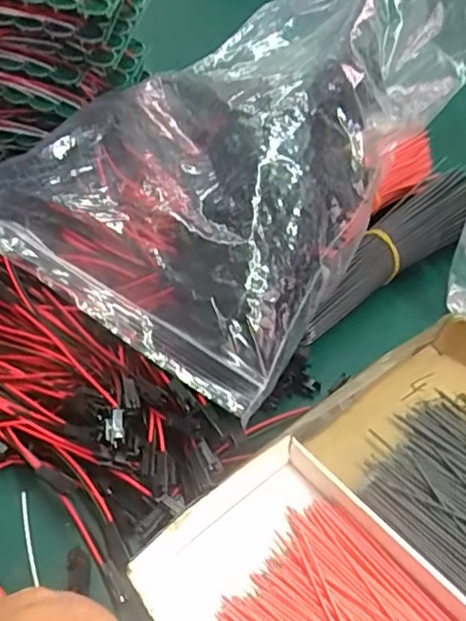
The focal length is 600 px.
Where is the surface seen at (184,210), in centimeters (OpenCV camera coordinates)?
(-2.3, -4.7, 28.6)

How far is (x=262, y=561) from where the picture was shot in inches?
9.88

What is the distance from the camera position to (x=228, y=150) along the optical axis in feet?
1.011

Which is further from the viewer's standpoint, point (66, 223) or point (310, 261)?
point (66, 223)

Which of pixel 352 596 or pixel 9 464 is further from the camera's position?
pixel 9 464

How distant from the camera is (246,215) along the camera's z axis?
0.895 ft

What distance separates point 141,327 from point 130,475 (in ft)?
0.214

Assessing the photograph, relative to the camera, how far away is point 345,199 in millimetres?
296

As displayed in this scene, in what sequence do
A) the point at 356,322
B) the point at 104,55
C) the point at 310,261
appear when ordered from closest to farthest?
the point at 310,261
the point at 356,322
the point at 104,55

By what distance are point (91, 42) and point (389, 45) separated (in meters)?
0.181

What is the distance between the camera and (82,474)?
272mm

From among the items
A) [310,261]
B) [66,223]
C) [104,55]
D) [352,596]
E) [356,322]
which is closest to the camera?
[352,596]

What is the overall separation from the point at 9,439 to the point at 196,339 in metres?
0.103

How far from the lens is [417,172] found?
1.291 ft

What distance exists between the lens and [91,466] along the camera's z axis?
0.892 ft

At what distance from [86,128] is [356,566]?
27.3 cm

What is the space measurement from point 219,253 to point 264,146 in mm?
57

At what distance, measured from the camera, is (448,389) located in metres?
0.304

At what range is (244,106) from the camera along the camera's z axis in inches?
12.50

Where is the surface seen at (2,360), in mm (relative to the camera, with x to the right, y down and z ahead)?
(-119, 26, 305)

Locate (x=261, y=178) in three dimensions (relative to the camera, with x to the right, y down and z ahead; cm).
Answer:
(1.3, -6.0, 28.0)

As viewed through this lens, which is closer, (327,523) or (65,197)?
(327,523)

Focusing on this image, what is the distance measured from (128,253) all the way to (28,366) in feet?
0.256
